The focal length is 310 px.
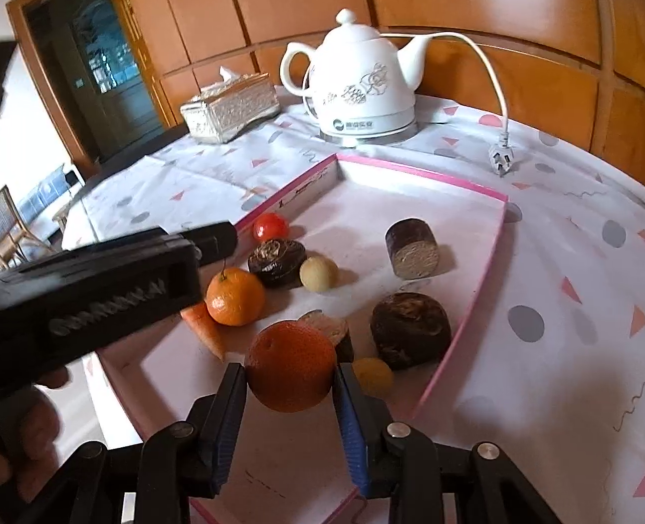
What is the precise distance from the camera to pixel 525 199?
0.25 meters

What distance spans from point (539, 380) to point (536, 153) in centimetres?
33.9

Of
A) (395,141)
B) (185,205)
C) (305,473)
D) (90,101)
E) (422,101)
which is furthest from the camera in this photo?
(90,101)

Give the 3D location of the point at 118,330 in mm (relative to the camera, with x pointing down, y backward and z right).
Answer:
(16, -61, -49)

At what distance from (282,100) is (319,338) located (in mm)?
655

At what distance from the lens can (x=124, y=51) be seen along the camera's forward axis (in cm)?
285.4

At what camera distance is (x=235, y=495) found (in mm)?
121

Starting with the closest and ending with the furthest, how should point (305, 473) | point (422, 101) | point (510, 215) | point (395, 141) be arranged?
point (305, 473)
point (510, 215)
point (395, 141)
point (422, 101)

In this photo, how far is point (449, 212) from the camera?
0.863 feet

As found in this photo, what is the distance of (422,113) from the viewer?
0.44 m

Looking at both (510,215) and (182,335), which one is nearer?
(182,335)

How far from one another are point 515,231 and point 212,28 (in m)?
0.92

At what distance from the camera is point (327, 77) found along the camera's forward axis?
0.36 meters

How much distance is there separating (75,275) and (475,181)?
0.32 metres

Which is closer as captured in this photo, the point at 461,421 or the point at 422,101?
the point at 461,421

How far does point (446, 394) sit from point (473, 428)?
0.03m

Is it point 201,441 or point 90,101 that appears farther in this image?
point 90,101

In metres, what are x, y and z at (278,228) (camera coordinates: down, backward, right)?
(-0.028, -0.254, -0.036)

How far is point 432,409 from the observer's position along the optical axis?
146 millimetres

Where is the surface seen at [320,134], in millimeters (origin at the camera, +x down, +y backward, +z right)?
(-201, -456, 1)

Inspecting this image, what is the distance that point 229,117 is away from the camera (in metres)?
0.52

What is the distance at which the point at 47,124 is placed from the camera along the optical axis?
64.06 inches

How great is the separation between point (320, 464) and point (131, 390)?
0.465 ft
